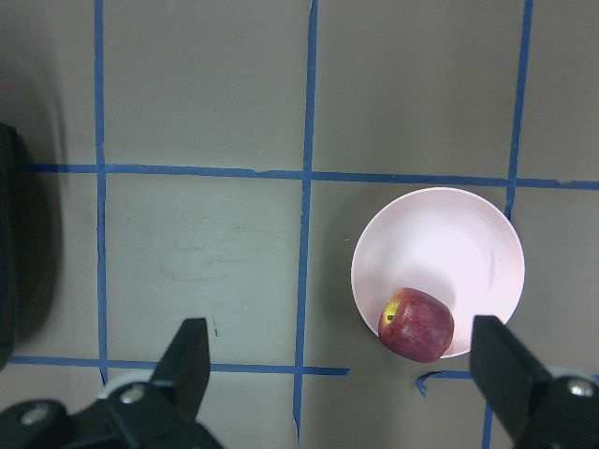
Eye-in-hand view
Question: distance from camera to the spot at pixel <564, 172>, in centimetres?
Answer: 50.9 cm

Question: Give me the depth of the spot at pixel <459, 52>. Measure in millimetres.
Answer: 492 mm

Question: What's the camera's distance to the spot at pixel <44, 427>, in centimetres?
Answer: 8.9 cm

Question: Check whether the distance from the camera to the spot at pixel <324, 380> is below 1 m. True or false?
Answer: True

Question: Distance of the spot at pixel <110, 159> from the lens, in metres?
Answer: 0.503 m

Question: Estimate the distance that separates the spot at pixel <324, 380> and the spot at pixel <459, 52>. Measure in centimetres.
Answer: 41.5 cm

